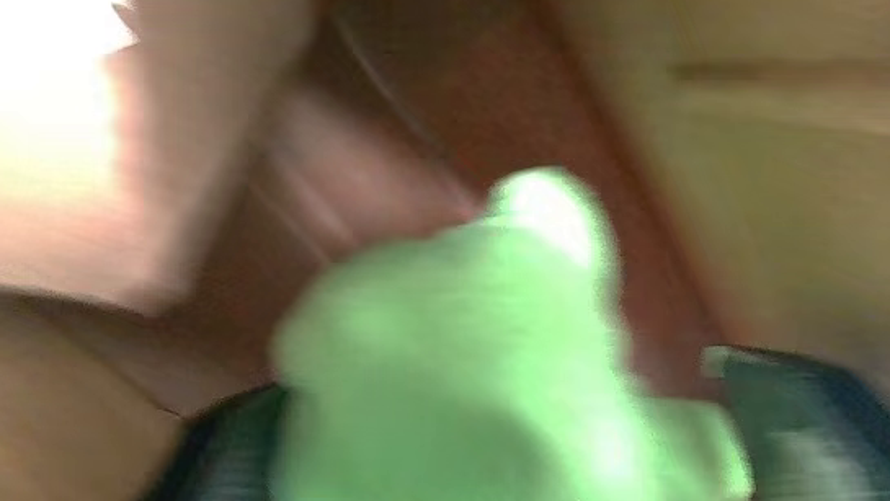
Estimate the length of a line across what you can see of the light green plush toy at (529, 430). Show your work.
True size: about 7.1 cm
Endpoints: (280, 447), (725, 417)
Size in pixels = sqrt((725 - 280)^2 + (447 - 417)^2) = 446 px
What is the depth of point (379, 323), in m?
0.10
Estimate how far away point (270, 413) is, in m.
0.10
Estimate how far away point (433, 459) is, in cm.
8.5
